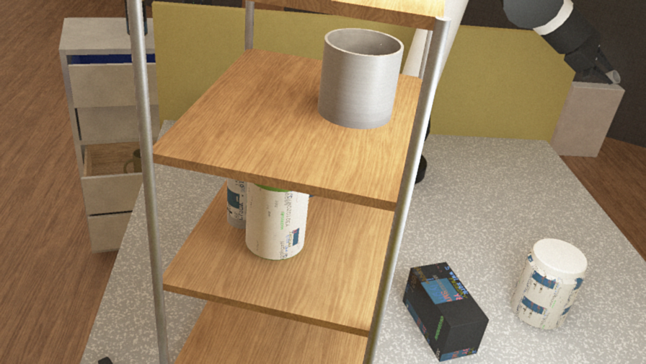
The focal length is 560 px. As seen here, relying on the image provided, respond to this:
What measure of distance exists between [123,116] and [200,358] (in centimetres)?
128.3

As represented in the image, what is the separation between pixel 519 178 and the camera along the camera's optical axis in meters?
1.275

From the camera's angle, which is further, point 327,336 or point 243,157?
point 327,336

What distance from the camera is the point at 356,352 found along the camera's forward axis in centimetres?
80.0

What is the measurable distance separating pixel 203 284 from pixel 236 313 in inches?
8.34

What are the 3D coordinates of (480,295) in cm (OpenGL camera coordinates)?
(26.4, -19.0, -93.9)

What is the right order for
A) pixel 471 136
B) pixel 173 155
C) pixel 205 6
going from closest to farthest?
pixel 173 155 < pixel 205 6 < pixel 471 136

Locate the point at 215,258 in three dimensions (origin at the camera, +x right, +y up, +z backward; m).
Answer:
(-0.131, -0.093, -0.680)

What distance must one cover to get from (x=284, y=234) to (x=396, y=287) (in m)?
0.340

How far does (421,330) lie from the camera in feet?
2.809

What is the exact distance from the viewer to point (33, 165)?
8.460ft

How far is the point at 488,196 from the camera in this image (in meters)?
1.199

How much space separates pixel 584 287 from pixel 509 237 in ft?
0.529

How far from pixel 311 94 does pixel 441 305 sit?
35.8cm

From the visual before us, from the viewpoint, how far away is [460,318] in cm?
78.9

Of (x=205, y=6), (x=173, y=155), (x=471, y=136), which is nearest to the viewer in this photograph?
(x=173, y=155)

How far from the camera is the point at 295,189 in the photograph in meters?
0.531

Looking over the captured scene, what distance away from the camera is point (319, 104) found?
0.650 meters

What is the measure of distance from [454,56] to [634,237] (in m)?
1.784

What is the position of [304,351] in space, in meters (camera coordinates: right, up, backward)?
(-0.026, -0.239, -0.792)

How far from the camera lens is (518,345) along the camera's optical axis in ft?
2.807

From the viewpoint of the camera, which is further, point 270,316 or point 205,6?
point 205,6
